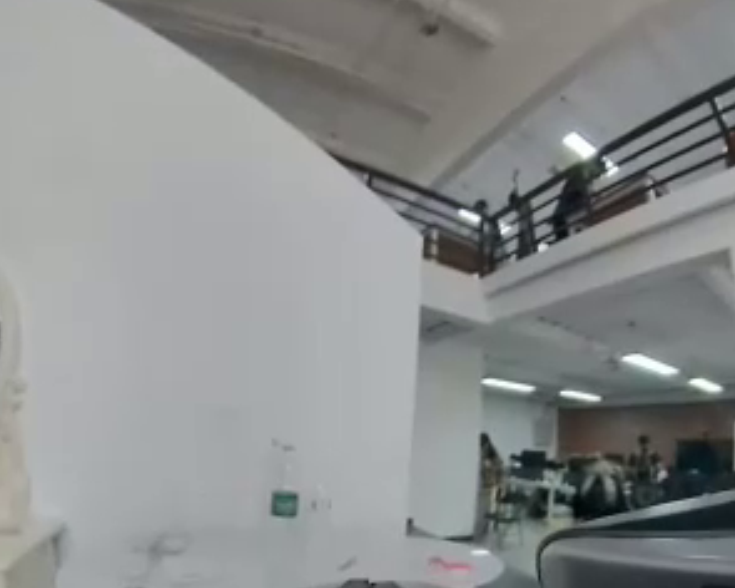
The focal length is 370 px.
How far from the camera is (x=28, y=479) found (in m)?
0.822

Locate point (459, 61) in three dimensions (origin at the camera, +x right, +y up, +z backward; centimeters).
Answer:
(118.7, 313.7, -485.3)

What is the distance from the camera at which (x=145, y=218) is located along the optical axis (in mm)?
1220

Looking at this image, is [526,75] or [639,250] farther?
[526,75]

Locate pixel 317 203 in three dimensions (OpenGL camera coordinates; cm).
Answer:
(-19.3, 36.1, -151.6)

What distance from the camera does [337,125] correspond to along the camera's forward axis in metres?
6.062

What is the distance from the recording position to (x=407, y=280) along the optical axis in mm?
1628

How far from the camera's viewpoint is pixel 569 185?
347.9 centimetres

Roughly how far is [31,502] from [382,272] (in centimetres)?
150.6

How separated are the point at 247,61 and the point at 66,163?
184.62 inches

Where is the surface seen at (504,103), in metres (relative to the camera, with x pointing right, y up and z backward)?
(1.592, 2.327, -4.385)

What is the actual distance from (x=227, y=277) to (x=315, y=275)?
315mm

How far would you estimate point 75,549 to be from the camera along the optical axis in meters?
0.809

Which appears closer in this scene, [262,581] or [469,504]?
[262,581]

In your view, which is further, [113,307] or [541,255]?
[541,255]

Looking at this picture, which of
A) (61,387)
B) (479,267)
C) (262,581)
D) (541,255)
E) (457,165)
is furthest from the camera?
(457,165)

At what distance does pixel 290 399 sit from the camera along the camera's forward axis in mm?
1230

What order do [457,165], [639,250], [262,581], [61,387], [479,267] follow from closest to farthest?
[262,581]
[61,387]
[639,250]
[479,267]
[457,165]

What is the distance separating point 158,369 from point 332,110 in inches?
219.98

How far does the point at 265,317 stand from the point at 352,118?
540.4 centimetres

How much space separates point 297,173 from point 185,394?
3.093 feet

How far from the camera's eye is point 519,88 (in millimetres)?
4174

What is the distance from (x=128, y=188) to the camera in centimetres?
122.2
